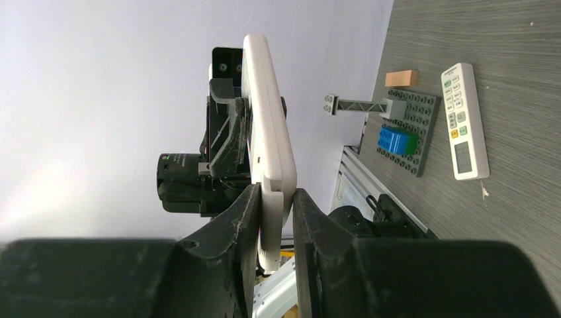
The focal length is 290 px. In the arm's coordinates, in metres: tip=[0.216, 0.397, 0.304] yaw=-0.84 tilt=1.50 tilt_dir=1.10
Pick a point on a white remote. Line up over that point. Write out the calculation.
White remote: pixel (470, 162)
Spot straight below the gripper: right of the image
Offset right in the image ~ -0.134 m
Offset up in the image ~ 0.075 m
Image right, in the arm's axes = (cos(yaw), sin(yaw)) = (cos(-0.84), sin(-0.84)) = (0.667, -0.745)
Image up, in the arm's axes = (-sin(yaw), cos(yaw)) = (0.745, 0.667)
Move = offset right * image right + offset up * image up = -0.134 * (0.667, -0.745) + 0.075 * (0.745, 0.667) = (-0.034, 0.150) m
New position = tip + move = (0.216, 0.397) + (-0.034, 0.150) = (0.182, 0.547) m
Length of the move = sqrt((-0.034)**2 + 0.150**2) = 0.154 m
Lined up already (within 0.02 m)? 0.154 >= 0.02, so no
